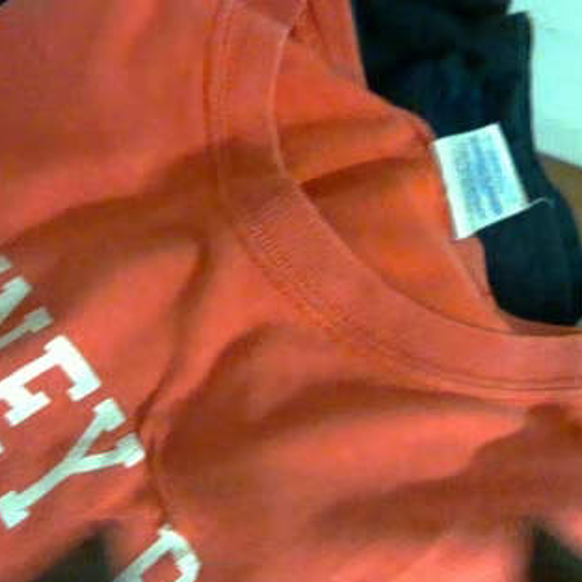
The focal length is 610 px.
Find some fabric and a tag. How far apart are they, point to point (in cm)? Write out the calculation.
Fabric: at (447, 49), depth ≈ 23.4 cm
Tag: at (484, 188), depth ≈ 21.2 cm
Offset in the image plane ≈ 6.0 cm
Depth offset = 23.4 − 21.2 = 2.2 cm
Distance = √(offset in the image plane² + depth offset²) = √(6.0² + 2.2²) = 6.4 cm
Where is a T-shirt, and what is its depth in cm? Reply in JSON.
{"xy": [129, 322], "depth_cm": 18.8}
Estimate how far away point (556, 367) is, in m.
0.21
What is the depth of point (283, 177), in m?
0.19
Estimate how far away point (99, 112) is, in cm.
19.2
